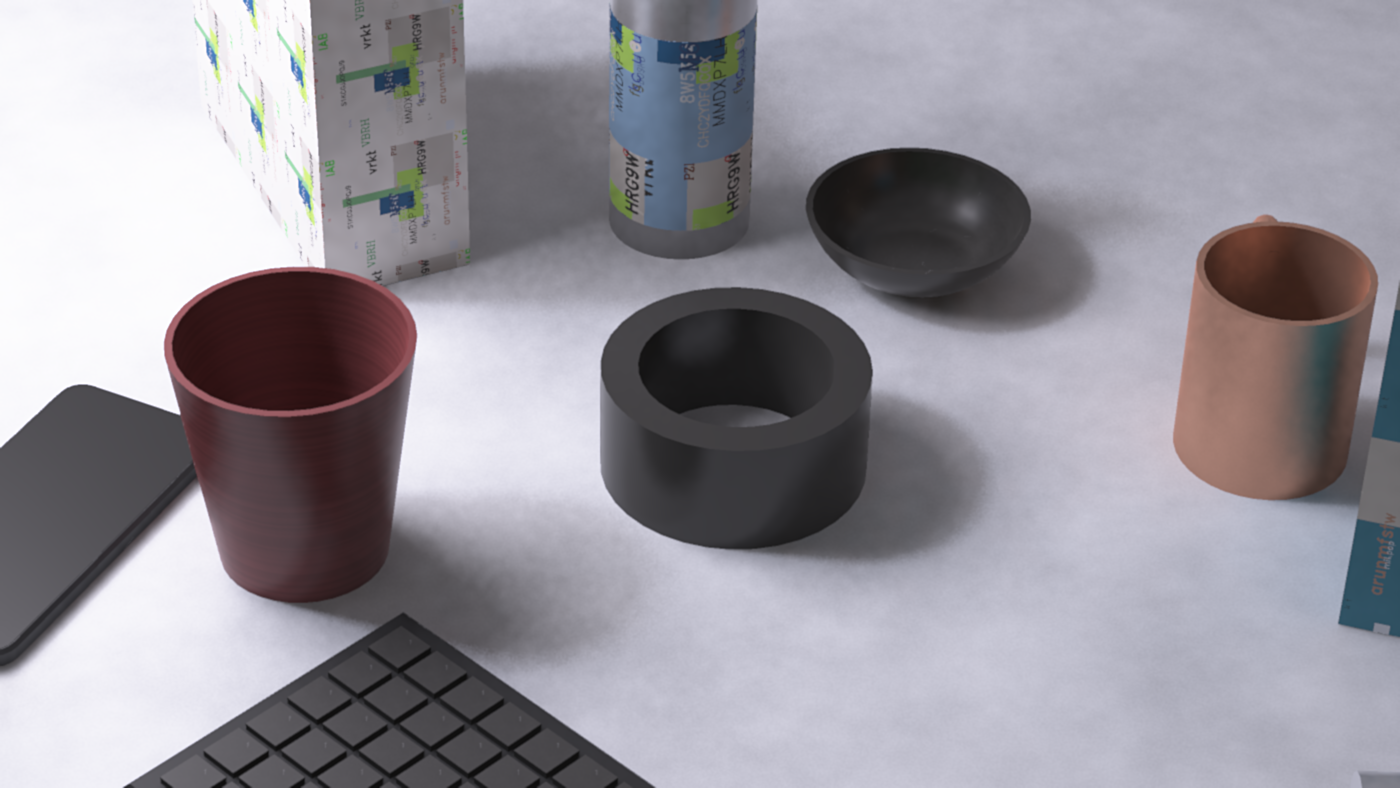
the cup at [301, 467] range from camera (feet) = 3.9
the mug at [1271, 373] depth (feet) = 4.2
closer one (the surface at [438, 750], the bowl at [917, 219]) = surface at [438, 750]
